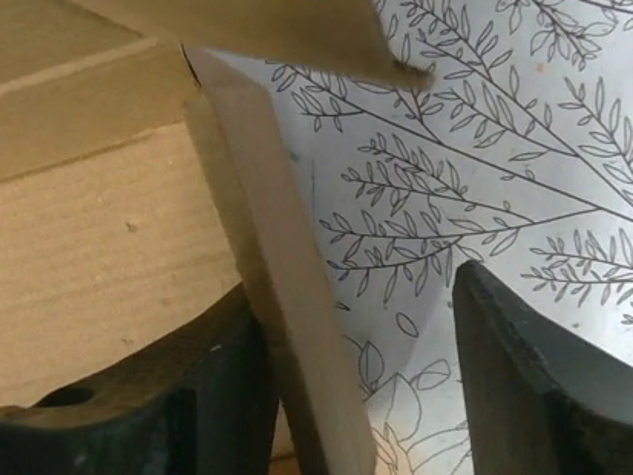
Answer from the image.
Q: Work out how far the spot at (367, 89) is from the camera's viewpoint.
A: roughly 15.9 cm
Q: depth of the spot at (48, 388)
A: roughly 18.5 cm
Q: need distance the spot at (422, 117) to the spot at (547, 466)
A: roughly 10.2 cm
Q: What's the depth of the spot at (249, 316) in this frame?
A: roughly 11.2 cm
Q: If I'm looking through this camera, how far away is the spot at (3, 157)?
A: roughly 16.3 cm
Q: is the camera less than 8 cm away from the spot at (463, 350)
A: no
